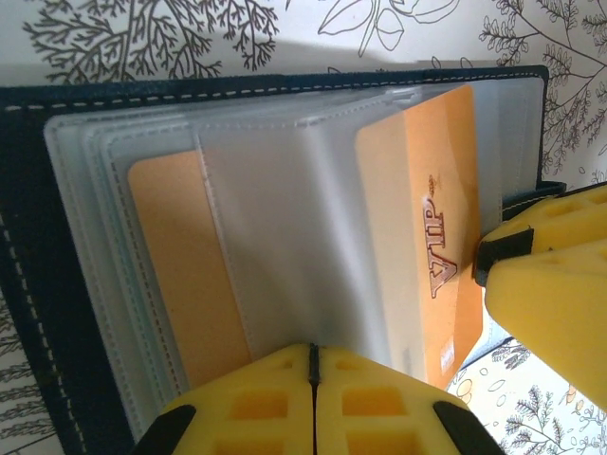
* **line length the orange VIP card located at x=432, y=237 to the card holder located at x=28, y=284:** 88 millimeters
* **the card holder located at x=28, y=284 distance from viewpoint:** 65 millimeters
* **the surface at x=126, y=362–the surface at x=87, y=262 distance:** 22 millimeters
